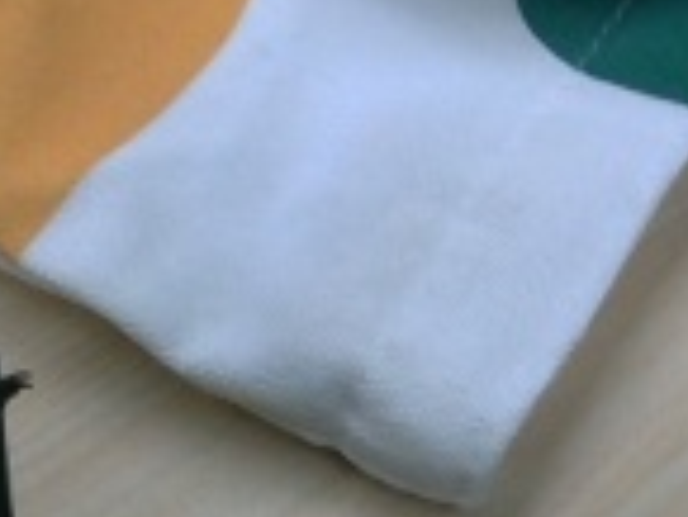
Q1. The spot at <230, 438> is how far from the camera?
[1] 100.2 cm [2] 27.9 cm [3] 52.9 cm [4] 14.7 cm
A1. [4] 14.7 cm

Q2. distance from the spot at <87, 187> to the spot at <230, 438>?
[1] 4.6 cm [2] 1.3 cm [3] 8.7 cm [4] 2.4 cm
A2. [1] 4.6 cm

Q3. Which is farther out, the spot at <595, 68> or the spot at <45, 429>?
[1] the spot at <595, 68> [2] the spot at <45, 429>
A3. [1] the spot at <595, 68>

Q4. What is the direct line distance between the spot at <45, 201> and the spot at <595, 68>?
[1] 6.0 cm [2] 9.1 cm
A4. [2] 9.1 cm

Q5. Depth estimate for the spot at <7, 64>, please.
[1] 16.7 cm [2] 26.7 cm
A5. [1] 16.7 cm

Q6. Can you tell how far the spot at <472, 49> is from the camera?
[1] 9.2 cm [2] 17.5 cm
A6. [2] 17.5 cm

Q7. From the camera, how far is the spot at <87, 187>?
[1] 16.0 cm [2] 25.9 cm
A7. [1] 16.0 cm

